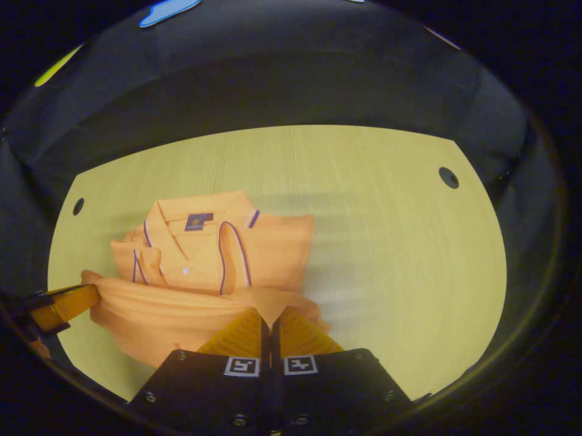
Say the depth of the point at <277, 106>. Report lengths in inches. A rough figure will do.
12 in.
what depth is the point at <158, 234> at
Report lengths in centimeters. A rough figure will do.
24 cm.
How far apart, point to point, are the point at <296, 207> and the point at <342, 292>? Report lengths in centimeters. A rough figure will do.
14 cm.
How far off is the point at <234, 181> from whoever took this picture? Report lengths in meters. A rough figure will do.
0.30 m.
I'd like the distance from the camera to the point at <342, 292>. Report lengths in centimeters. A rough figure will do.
21 cm.
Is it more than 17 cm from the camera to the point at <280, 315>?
No.
